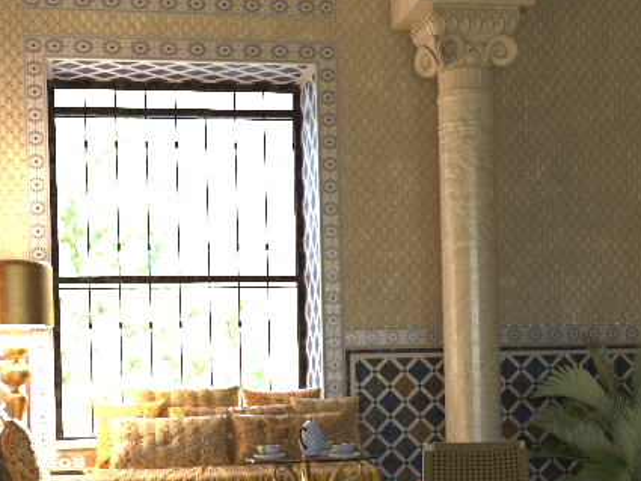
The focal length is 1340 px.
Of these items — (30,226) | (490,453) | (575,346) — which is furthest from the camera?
(575,346)

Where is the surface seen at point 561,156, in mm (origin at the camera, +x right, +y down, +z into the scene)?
(2651, -912, 14903)

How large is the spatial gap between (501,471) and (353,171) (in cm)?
705

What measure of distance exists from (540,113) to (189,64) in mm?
3859

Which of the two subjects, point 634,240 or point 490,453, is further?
point 634,240

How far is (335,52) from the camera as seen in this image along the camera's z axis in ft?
47.7

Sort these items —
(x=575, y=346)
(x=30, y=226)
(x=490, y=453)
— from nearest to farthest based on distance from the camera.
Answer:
(x=490, y=453), (x=30, y=226), (x=575, y=346)

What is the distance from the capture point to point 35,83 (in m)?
13.9

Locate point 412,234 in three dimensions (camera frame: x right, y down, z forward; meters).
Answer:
(0.99, -0.06, 14.47)

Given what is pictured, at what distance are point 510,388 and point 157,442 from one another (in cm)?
401

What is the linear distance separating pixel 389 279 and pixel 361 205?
0.84m

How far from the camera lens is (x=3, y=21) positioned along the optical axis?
13871 millimetres

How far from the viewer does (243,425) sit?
13170mm

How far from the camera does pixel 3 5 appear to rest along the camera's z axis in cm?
1391

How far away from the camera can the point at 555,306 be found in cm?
1469

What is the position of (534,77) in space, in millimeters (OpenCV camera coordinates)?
(2343, -1761, 14942)

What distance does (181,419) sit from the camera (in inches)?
517

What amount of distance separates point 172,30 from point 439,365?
4503 millimetres

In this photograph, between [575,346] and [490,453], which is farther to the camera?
[575,346]

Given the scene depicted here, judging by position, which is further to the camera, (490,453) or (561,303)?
(561,303)

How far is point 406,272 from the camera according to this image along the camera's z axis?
14.4 meters

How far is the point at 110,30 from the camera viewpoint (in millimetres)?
14075

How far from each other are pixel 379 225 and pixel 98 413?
3616 mm
